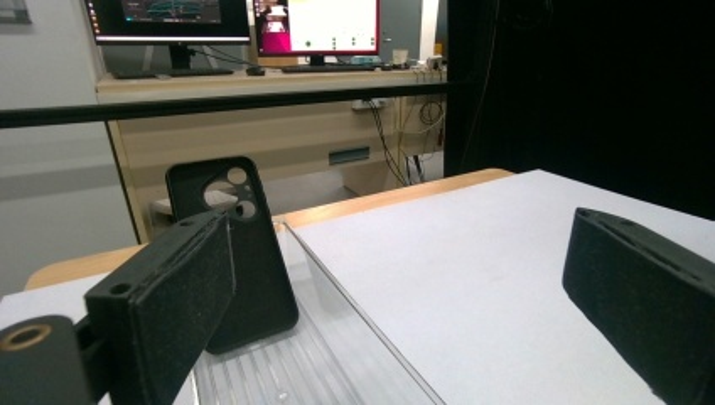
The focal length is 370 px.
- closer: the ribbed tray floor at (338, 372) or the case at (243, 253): The ribbed tray floor.
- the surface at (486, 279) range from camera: 38.2cm.
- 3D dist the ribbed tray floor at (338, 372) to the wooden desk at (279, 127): 135.3cm.
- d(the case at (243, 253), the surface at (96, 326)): 27.0cm.
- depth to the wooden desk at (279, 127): 151.4cm.
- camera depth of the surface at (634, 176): 124.2cm.
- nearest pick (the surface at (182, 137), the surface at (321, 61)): The surface at (182, 137).
